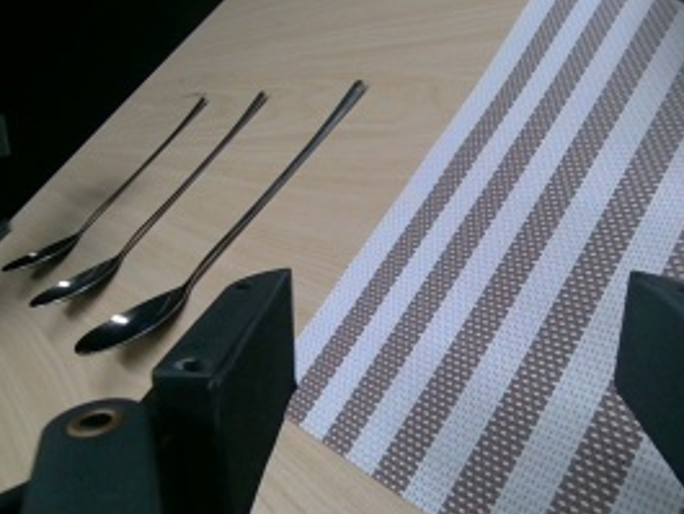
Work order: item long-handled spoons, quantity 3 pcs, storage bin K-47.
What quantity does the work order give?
3 pcs
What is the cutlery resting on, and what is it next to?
The spoons are on the wooden tabletop, next to the striped placemat.
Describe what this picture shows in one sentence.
A robot gripper's dark fingers reach over a light wooden table where metal spoons lie beside a striped mat.
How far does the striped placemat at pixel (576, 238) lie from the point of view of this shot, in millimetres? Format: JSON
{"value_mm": 150}
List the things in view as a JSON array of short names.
["spoon", "spoon", "spoon", "striped placemat", "wooden tabletop", "black gripper fingers"]
